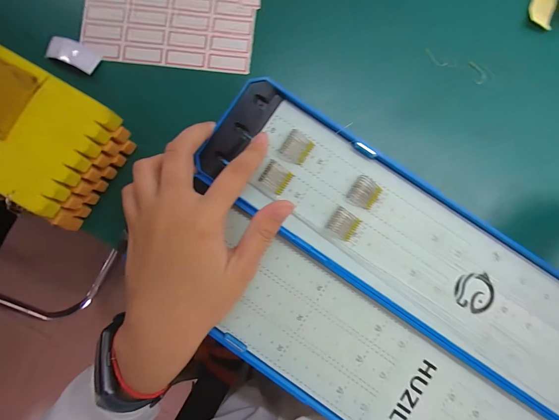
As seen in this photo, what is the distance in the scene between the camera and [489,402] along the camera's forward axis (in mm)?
199

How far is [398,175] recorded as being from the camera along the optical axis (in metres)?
0.21

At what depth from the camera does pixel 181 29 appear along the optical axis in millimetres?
225

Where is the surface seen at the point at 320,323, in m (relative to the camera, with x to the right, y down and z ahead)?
(0.030, 0.082, 0.204)

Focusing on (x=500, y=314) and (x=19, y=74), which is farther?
(x=500, y=314)

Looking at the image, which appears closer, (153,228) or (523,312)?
(153,228)

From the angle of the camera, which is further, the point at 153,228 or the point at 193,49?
the point at 193,49

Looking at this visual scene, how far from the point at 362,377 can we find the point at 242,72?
0.804 ft

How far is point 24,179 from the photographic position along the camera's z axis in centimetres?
17.5

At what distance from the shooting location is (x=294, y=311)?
0.20 m

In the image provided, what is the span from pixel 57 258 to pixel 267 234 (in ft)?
3.18

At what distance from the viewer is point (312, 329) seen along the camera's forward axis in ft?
0.67

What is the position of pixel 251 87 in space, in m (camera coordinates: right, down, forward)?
(-0.021, -0.092, 0.211)

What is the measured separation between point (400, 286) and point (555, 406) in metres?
0.14

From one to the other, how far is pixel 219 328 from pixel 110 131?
157mm

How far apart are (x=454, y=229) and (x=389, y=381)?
120 mm

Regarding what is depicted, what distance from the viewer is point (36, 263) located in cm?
77.6

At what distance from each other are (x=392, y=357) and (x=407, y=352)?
0.039ft

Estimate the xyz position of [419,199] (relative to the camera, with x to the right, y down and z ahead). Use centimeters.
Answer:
(10.5, -0.8, 21.2)

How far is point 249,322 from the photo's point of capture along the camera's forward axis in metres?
0.20

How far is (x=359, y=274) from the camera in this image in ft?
0.69
